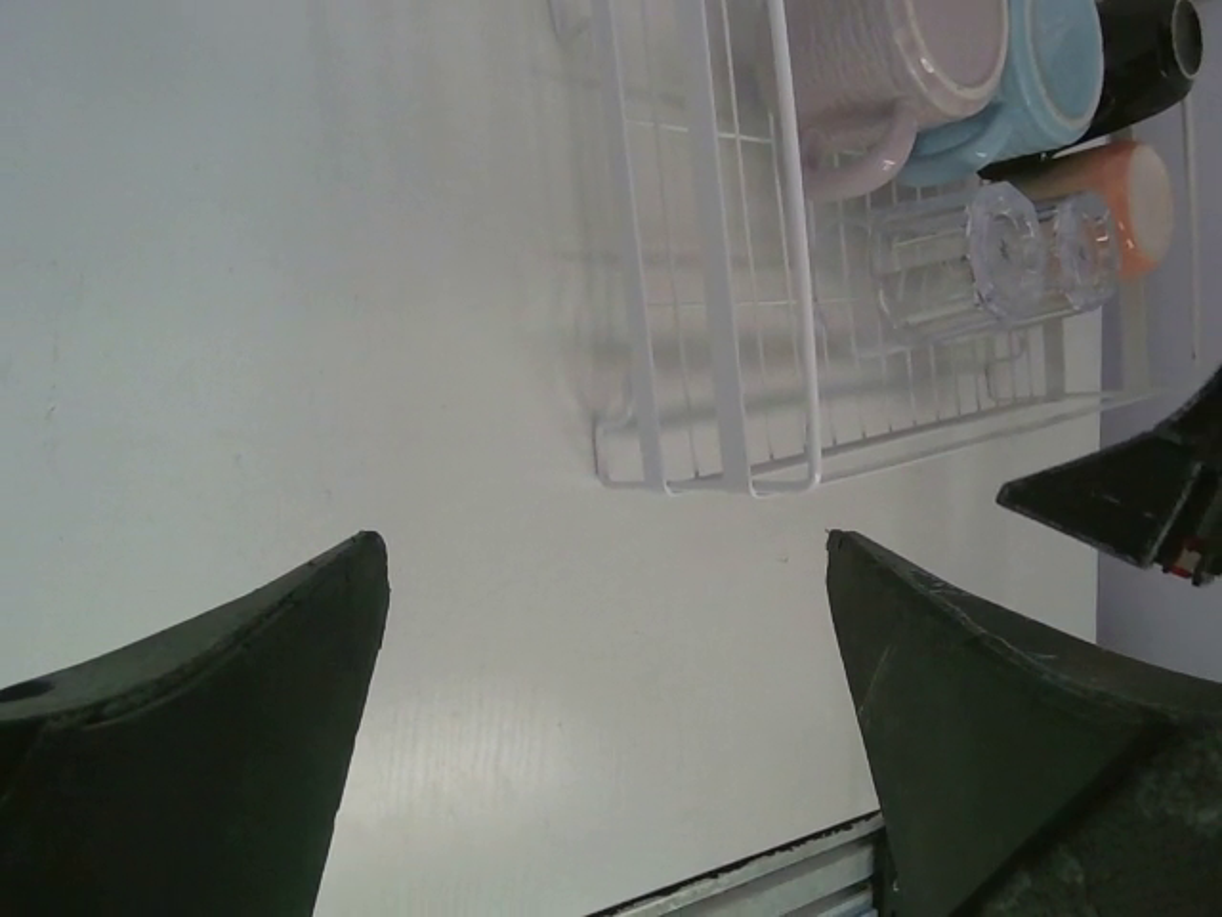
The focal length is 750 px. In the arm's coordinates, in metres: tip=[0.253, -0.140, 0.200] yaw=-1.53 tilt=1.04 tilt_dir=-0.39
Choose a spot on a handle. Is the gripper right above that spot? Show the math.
Handle: at (961, 161)
Spot straight below the gripper: (342, 518)
Gap right in the picture ≈ 0.297 m
Gap up in the picture ≈ 0.185 m
Picture right, in the arm's axes = (cos(yaw), sin(yaw)) = (cos(-1.53), sin(-1.53)) = (0.041, -0.999)
Picture up, in the arm's axes = (-sin(yaw), cos(yaw)) = (0.999, 0.041)
Move = gap right · picture right + gap up · picture up = 0.297 · (0.041, -0.999) + 0.185 · (0.999, 0.041) = (0.197, -0.289) m
Goal = tip + move = (0.253, -0.140) + (0.197, -0.289) = (0.450, -0.429) m
Length of the move = √(0.197² + (-0.289)²) = 0.350 m
Lined up (within 0.02 m)? 0.350 ≥ 0.02, so no
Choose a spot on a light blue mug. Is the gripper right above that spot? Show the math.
Light blue mug: at (1045, 104)
Spot straight below the gripper: (342, 518)
Gap right in the picture ≈ 0.320 m
Gap up in the picture ≈ 0.209 m
Picture right, in the arm's axes = (cos(yaw), sin(yaw)) = (cos(-1.53), sin(-1.53)) = (0.041, -0.999)
Picture up, in the arm's axes = (-sin(yaw), cos(yaw)) = (0.999, 0.041)
Move = gap right · picture right + gap up · picture up = 0.320 · (0.041, -0.999) + 0.209 · (0.999, 0.041) = (0.222, -0.311) m
Goal = tip + move = (0.253, -0.140) + (0.222, -0.311) = (0.475, -0.451) m
Length of the move = √(0.222² + (-0.311)²) = 0.382 m
Lined up (within 0.02 m)? 0.382 ≥ 0.02, so no
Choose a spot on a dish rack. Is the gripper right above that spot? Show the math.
Dish rack: at (760, 386)
Spot straight below the gripper: (342, 518)
Gap right in the picture ≈ 0.242 m
Gap up in the picture ≈ 0.070 m
Picture right, in the arm's axes = (cos(yaw), sin(yaw)) = (cos(-1.53), sin(-1.53)) = (0.041, -0.999)
Picture up, in the arm's axes = (-sin(yaw), cos(yaw)) = (0.999, 0.041)
Move = gap right · picture right + gap up · picture up = 0.242 · (0.041, -0.999) + 0.070 · (0.999, 0.041) = (0.080, -0.239) m
Goal = tip + move = (0.253, -0.140) + (0.080, -0.239) = (0.333, -0.379) m
Length of the move = √(0.080² + (-0.239)²) = 0.252 m
Lined up (within 0.02 m)? 0.252 ≥ 0.02, so no
